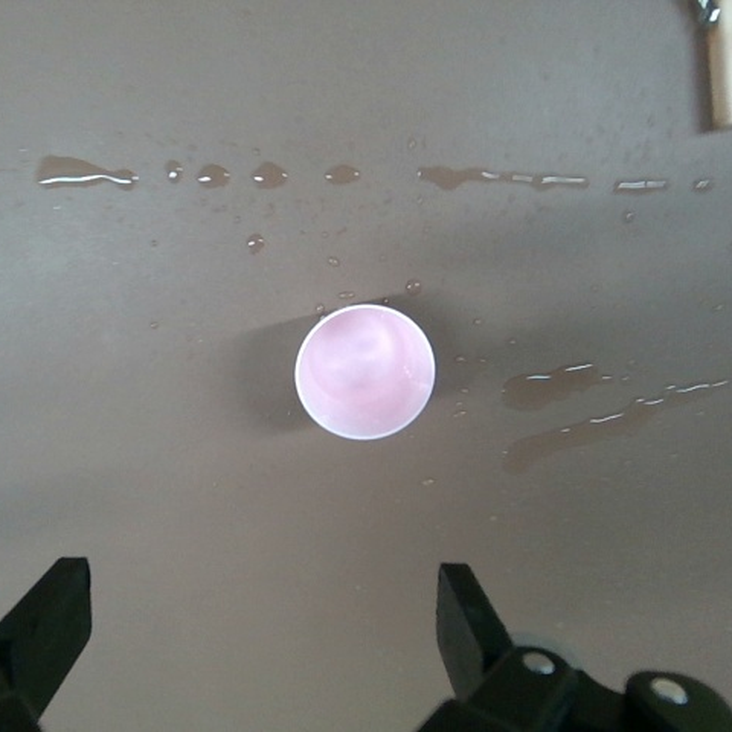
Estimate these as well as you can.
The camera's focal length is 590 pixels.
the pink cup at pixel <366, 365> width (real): 9.0 centimeters.
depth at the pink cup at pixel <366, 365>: 39.9 centimeters.
